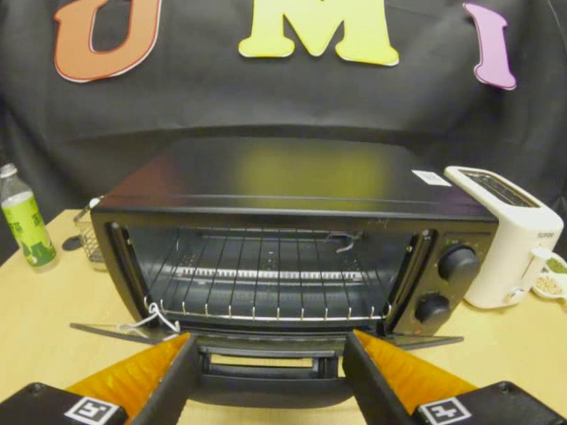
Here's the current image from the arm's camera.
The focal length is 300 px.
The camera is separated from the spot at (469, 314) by 11.9 inches.
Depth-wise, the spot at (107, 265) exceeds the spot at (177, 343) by 3.2 inches.
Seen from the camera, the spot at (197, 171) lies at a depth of 9.9 inches.
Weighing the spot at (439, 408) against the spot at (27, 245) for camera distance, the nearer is the spot at (439, 408).
